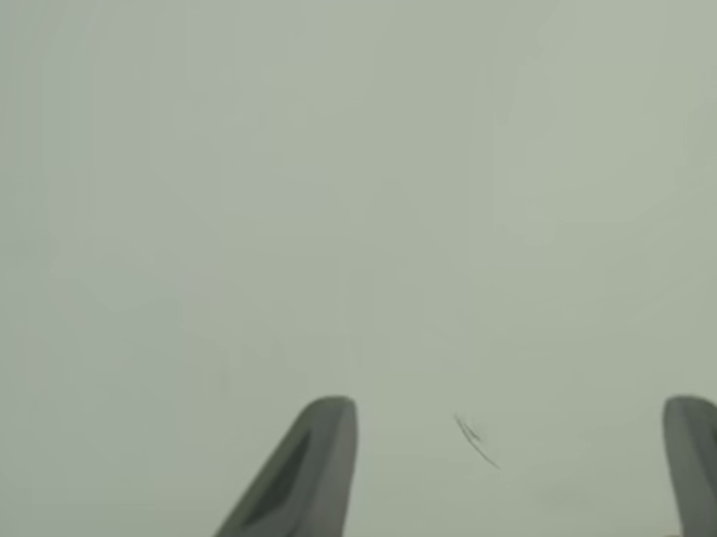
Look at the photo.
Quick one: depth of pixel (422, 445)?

approx. 67.4 centimetres

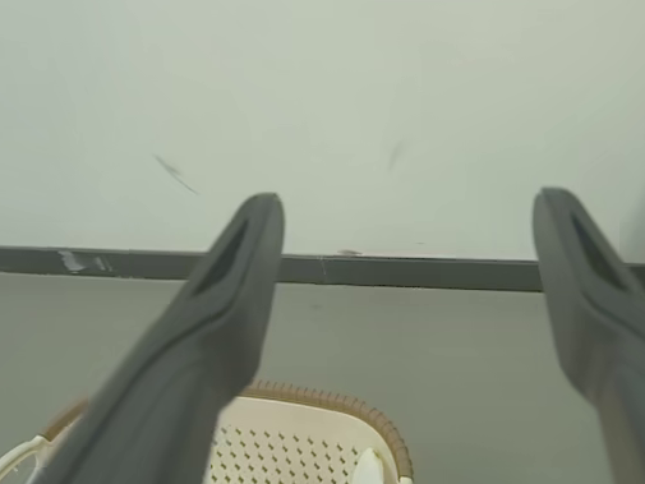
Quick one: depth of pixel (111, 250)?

approx. 86.1 centimetres

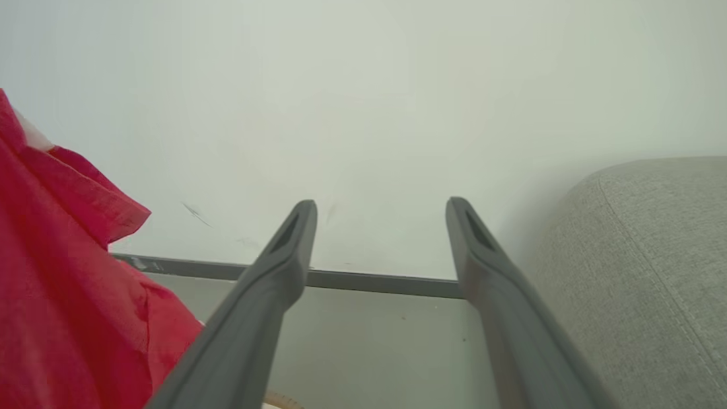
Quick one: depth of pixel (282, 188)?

approx. 50.9 centimetres

